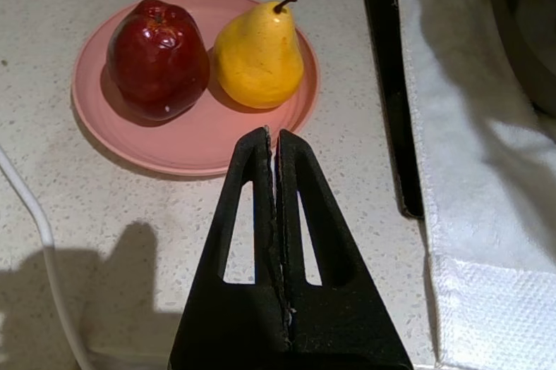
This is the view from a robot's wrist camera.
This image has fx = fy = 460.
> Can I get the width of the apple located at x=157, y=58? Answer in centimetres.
7.7
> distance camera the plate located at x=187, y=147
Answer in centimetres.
35.8
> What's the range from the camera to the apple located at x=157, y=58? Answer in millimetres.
314
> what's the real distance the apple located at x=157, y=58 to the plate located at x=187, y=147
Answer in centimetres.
7.6
